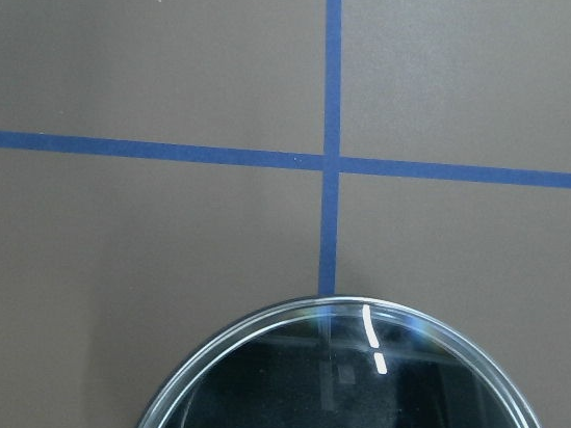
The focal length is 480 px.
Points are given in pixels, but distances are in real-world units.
What is the distance between pixel (99, 405) and pixel (66, 310), measured point to point? Tell me briefly.
=> My estimate is 56 mm.
Depth of pixel (250, 326) from the viewer? Tell me briefly.
=> Around 225 mm.
How much distance separates the camera from pixel (99, 405)? Tell me briefly.
=> Its depth is about 262 mm.
From this vantage point, how far off is pixel (385, 52)? Tell me briefly.
=> I'd say 310 mm.
I need the actual distance from pixel (111, 412) to pixel (385, 52), not the on-screen one. Tell me briefly.
=> The distance is about 269 mm.
If I'm looking through this camera, how far away is pixel (141, 215)? Tell me briefly.
=> Roughly 282 mm from the viewpoint.
Distance of pixel (135, 148) relative to pixel (250, 326)? Tell me briefly.
=> Roughly 132 mm in a straight line.
Is the gap between the camera and pixel (135, 148) smaller than 500 mm? Answer yes or no.
=> Yes
